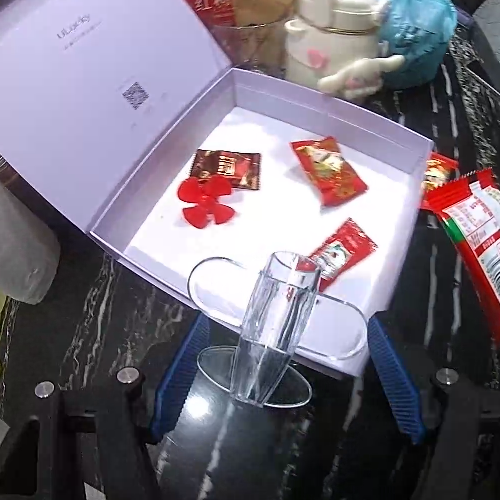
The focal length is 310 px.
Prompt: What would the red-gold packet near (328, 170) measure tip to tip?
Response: 0.065m

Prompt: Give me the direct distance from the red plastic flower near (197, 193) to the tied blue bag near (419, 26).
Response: 0.305m

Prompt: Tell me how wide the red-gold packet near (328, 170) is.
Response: 0.038m

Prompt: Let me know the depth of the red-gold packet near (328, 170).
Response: 0.275m

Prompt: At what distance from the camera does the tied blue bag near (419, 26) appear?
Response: 0.272m

